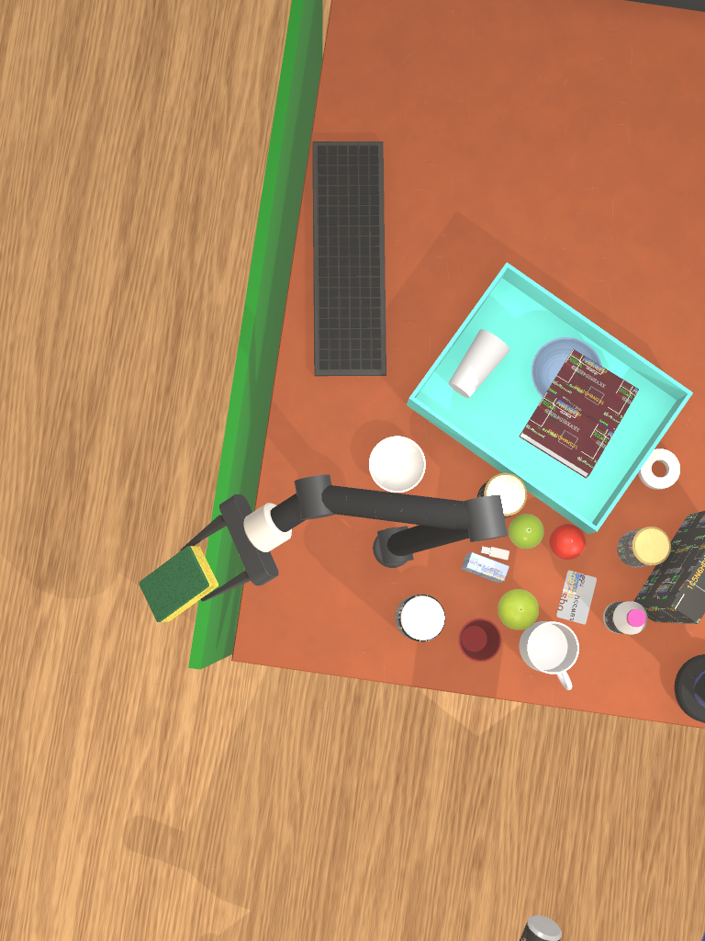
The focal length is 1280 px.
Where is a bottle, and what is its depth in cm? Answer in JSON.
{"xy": [625, 617], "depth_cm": 215.5}
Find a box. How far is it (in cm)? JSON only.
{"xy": [485, 567], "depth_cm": 218.9}
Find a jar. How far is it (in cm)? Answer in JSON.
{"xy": [419, 617], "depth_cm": 213.2}
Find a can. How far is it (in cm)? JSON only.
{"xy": [643, 547], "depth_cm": 216.3}
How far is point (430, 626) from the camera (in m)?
2.131
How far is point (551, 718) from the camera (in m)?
3.049
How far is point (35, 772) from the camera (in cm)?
301.0
